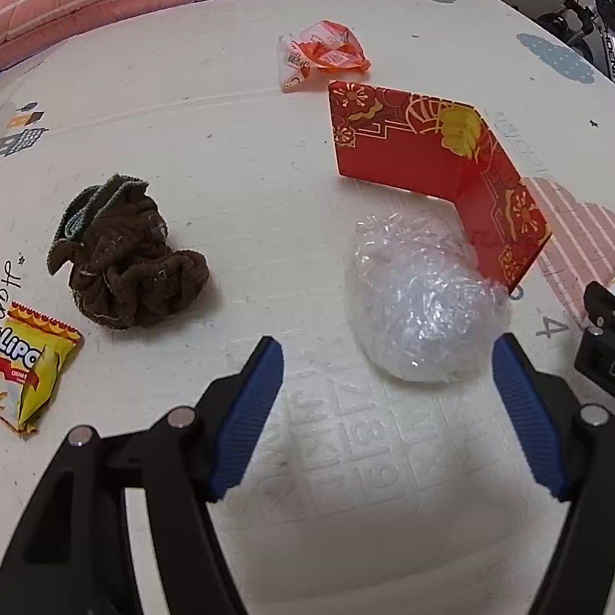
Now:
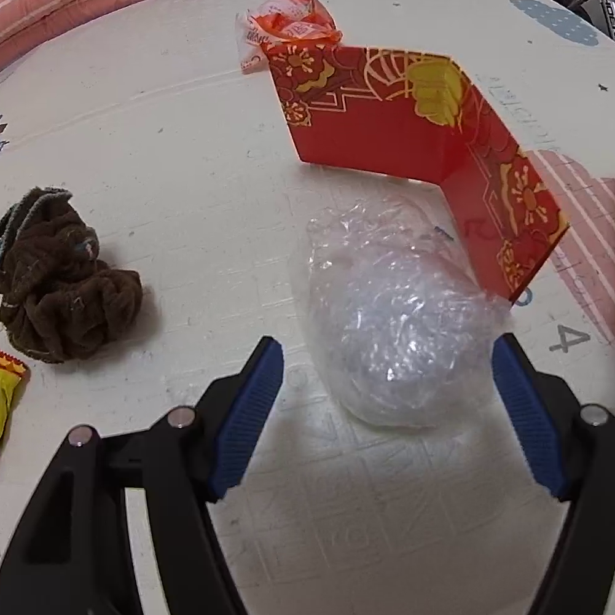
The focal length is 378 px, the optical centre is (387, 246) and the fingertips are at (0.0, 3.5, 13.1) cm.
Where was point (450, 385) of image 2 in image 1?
[463, 344]
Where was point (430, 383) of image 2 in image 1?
[448, 344]
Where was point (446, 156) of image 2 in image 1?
[462, 180]
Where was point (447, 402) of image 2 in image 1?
[461, 359]
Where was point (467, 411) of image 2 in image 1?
[475, 371]
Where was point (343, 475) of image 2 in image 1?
[376, 423]
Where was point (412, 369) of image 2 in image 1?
[436, 331]
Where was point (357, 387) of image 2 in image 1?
[395, 346]
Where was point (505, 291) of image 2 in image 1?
[504, 281]
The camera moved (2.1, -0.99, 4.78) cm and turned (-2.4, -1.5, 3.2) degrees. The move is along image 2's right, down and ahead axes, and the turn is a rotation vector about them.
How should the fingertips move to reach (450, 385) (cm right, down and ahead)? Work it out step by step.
In image 1: (463, 344)
Lens distortion: small
With the camera's turn undone = (463, 344) rotated by (2.4, 1.5, -3.2) degrees = (477, 323)
Disparity in y = 323 - 385 = -62 px
Pixels from centre = 323 - 246 = 77 px
Depth = (focal length × move down - pixels from centre × move ahead) / disparity = (378 × (-0.99) - 77 × 4.78) / (-62) = (-374.22 - 368.06) / (-62) = -742.28 / (-62) = 12.0 cm
Right of the camera ≈ 2.1 cm
Down from the camera ≈ 4.7 cm
Offset = (right, down, depth) - fingertips = (2.1, 4.7, 12.0) - (0.0, 3.5, 13.1) = (2.1, 1.2, -1.1) cm
Between the fingers? maybe
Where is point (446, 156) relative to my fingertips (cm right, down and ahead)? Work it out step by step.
In image 1: (462, 180)
Lens distortion: small
With the camera's turn undone = (462, 180) rotated by (2.4, 1.5, -3.2) degrees = (469, 159)
Disparity in x = 469 - 446 = 23 px
Pixels from centre = 469 - 387 = 82 px
Depth = (focal length × move right - pixels from centre × move ahead) / disparity = (378 × 2.1 - 82 × 4.78) / 23 = (793.8 - 391.96) / 23 = 401.84 / 23 = 17.5 cm
Right of the camera = (x - centre x) × depth / focal length = (446 - 387) × 17.5 / 378 = 2.7 cm
Down from the camera = (y - centre y) × depth / focal length = (156 - 246) × 17.5 / 378 = -4.2 cm
Offset = (right, down, depth) - fingertips = (2.7, -4.2, 17.5) - (0.0, 3.5, 13.1) = (2.7, -7.7, 4.4) cm
Between the fingers? no
